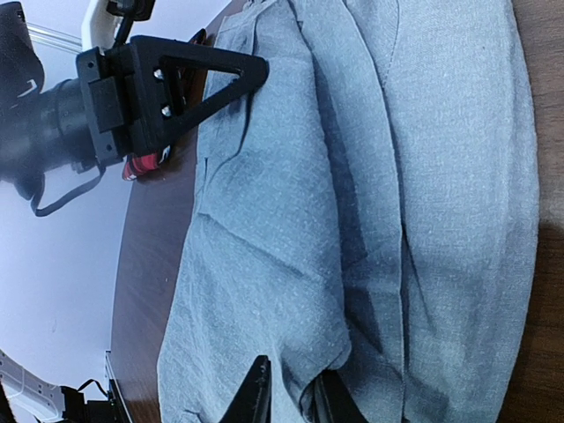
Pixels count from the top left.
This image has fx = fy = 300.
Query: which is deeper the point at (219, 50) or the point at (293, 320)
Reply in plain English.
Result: The point at (219, 50) is the farther one.
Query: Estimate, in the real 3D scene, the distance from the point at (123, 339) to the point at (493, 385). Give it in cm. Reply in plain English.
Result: ~55.8 centimeters
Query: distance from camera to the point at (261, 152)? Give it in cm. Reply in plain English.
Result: It's about 14.7 centimeters away.
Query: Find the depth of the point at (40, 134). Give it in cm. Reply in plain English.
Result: That's 14.1 centimeters.
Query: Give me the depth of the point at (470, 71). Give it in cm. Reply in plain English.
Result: The point at (470, 71) sits about 9.2 centimeters away.
